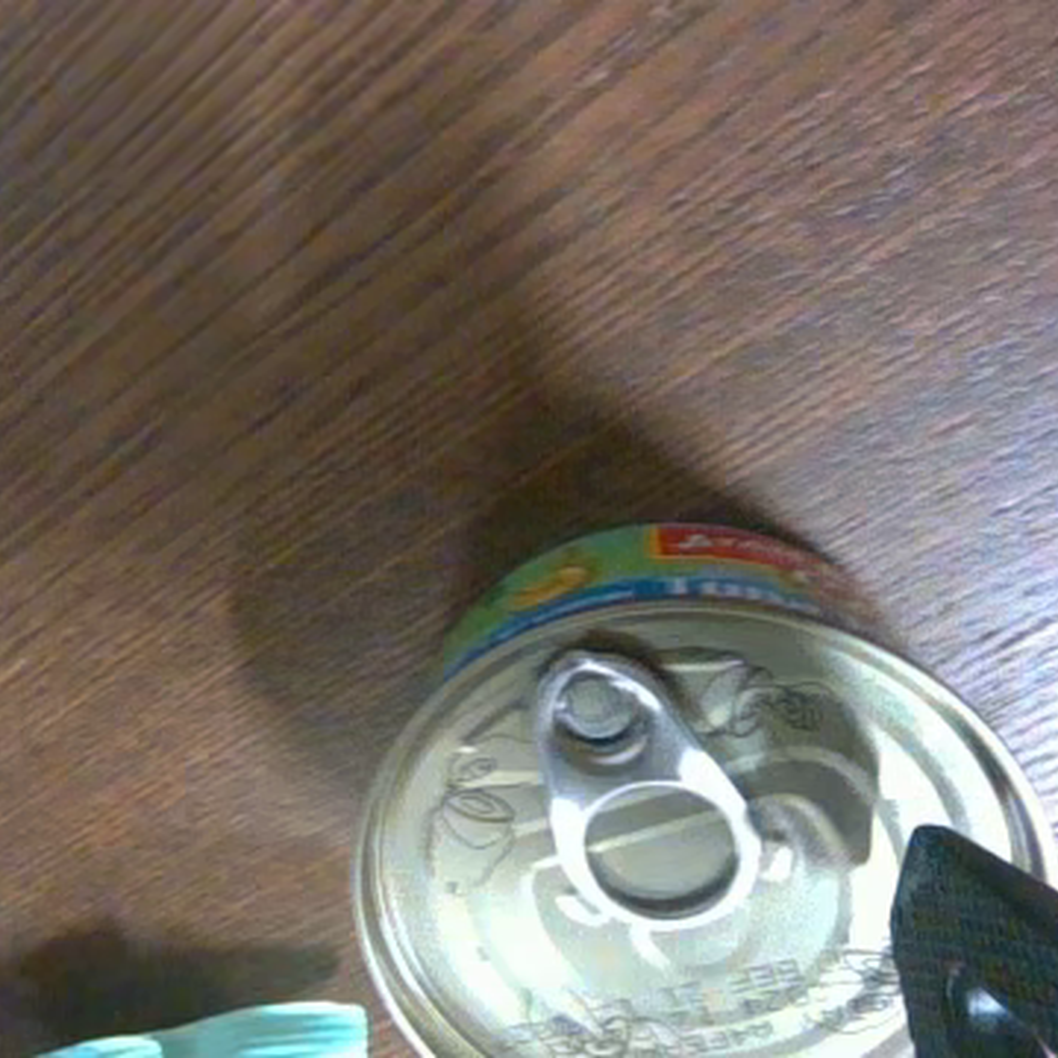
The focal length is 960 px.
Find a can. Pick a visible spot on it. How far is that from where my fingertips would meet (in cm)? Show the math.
Where the fingertips would meet: at (433, 876), depth ≈ 9.5 cm
Can: at (674, 759), depth ≈ 9.8 cm
Ahead = object depth − fingertip depth = 9.8 − 9.5 = 0.3 cm
Right of the fingertips ≈ 2.5 cm
Down from the fingertips ≈ -1.1 cm
Total distance = √(ahead² + right² + down²) = √(0.3² + 2.5² + (-1.1)²) = 2.7 cm
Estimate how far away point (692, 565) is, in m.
0.107
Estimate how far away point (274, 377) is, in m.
0.129
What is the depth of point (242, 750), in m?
0.148
